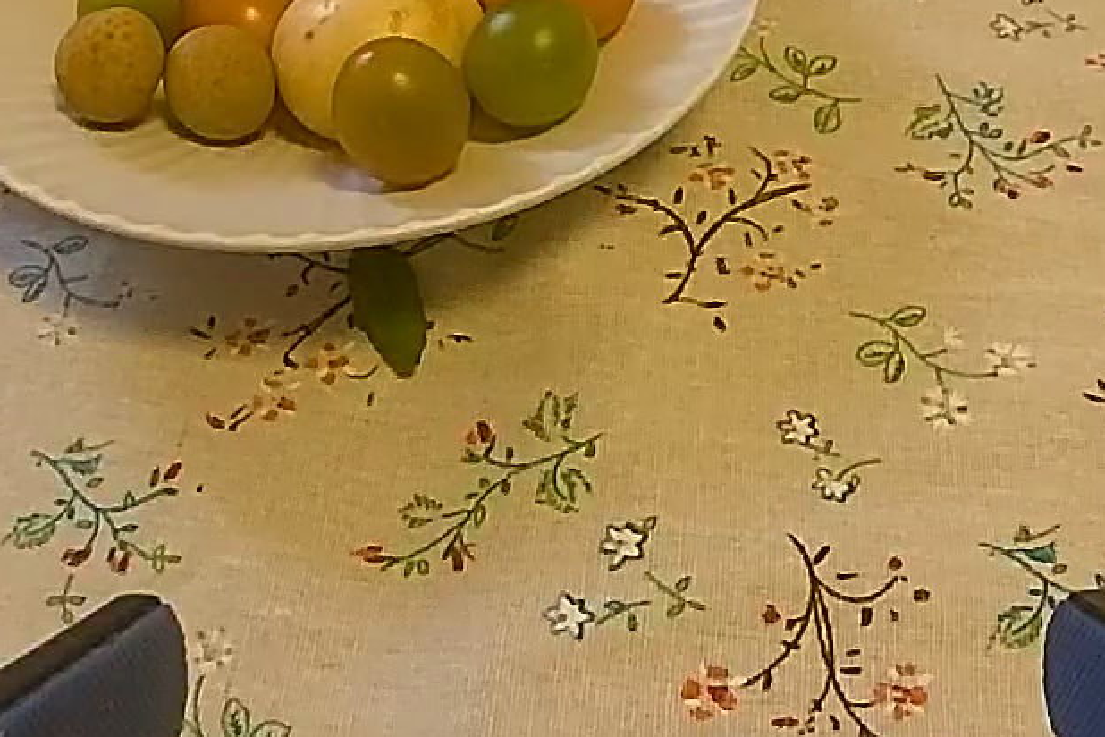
> Placing a thin print of this photo face down on a lightbox and looking down through the paper, which side would the green leaf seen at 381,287 appear on: right or left?
A) right
B) left
A
> If every pixel's x were replaced by width minus x, which side would the green leaf land on, right or left?
A) left
B) right
B
> Compared with the green leaf, does the yellow-green tomato seen at 403,102 have more room between it and the photo's bottom edge?
A) yes
B) no
A
